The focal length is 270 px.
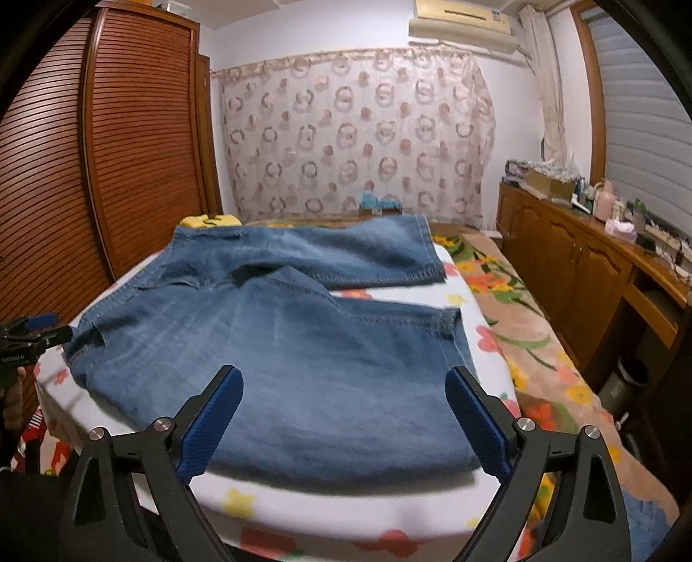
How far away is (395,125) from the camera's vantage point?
5.643ft

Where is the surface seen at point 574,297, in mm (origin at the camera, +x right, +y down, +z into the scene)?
(1120, -15, 979)

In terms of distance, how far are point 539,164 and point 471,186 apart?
58.3 centimetres

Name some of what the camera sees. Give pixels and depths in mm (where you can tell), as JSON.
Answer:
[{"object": "flowered blanket", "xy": [519, 311], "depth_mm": 533}, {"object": "wooden cabinet", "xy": [597, 276]}]

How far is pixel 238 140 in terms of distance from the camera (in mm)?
1932

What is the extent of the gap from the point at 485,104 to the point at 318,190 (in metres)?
1.520

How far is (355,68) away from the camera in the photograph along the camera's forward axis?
1.518m

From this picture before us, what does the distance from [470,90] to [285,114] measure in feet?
4.738

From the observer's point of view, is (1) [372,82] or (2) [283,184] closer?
(1) [372,82]

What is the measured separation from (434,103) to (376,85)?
0.454m

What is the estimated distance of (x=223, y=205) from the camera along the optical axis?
7.456 ft

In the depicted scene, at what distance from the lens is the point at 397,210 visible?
1.866 meters

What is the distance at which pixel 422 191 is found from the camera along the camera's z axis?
1930mm

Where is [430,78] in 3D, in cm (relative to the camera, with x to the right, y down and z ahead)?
(64.9, -162.9, 145.6)

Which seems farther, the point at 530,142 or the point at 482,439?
the point at 530,142

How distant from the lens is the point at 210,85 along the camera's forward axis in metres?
1.665

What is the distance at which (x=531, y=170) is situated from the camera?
1324mm

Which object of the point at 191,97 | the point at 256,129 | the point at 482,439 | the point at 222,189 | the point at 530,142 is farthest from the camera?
the point at 222,189
